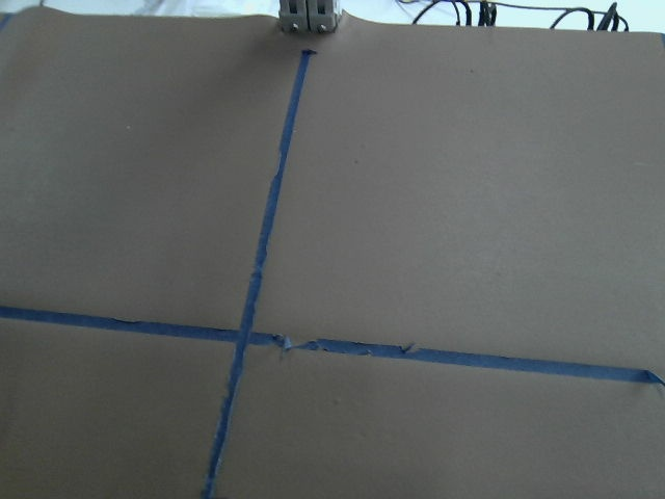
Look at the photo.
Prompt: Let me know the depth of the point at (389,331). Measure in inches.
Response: 15.0in

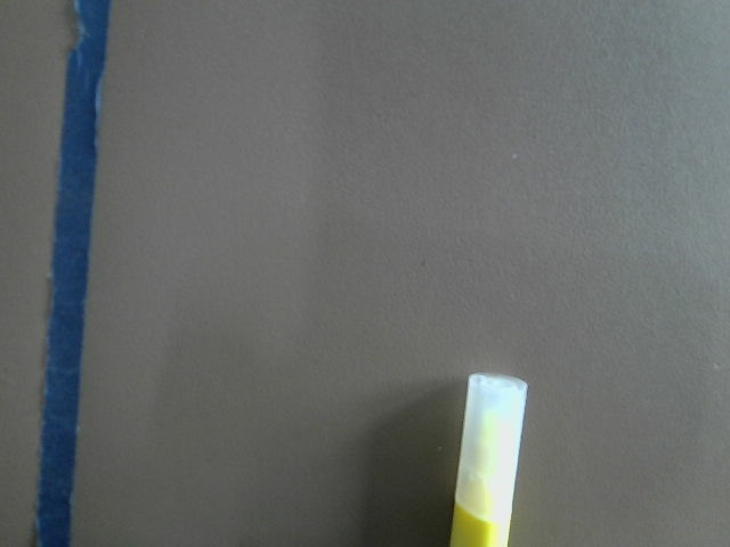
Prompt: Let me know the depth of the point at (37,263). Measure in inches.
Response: 5.7in

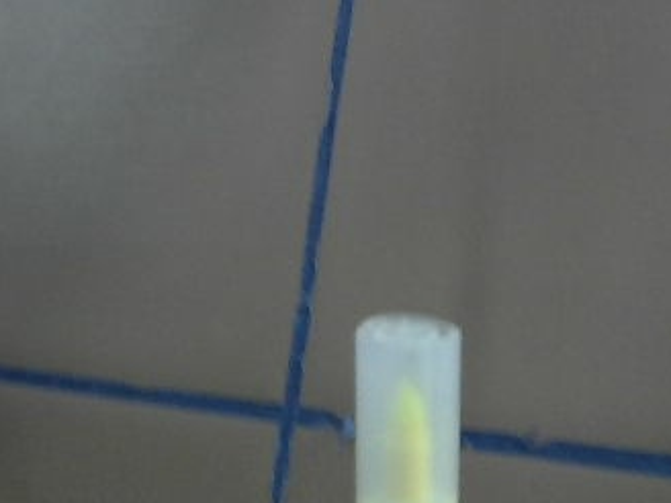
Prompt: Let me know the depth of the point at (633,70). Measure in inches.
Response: 18.7in

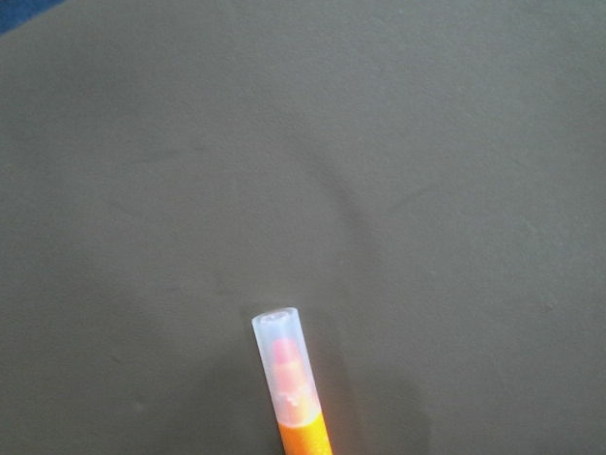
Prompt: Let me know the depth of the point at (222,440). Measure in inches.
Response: 6.3in

